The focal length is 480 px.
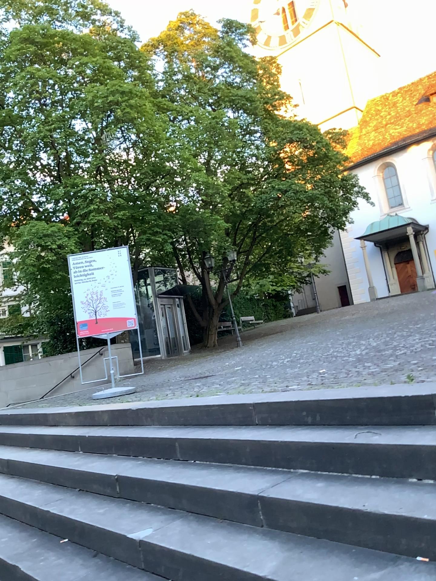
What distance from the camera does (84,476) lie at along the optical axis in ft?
11.3

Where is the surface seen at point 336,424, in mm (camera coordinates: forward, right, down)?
(2527, 625, 736)

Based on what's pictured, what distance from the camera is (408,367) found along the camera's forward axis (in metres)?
3.74

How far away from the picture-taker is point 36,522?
3.18m

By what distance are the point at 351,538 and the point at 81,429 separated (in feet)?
9.88

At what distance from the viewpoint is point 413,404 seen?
232cm

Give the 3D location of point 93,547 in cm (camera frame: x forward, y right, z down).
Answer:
(269, -69, 147)

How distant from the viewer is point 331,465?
2256 mm

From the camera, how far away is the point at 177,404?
12.3 feet

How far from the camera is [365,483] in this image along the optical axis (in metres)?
2.02

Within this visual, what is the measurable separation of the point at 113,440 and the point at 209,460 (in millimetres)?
1235

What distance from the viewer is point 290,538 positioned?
6.45 feet

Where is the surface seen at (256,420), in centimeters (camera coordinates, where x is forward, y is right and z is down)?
(301, 25, 85)

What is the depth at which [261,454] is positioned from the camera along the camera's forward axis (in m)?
2.60

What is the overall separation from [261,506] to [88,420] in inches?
102
